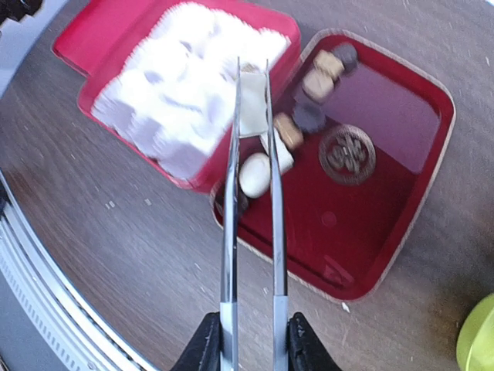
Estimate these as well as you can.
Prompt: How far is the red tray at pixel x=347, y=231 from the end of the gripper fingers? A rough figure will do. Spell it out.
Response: Sixteen centimetres

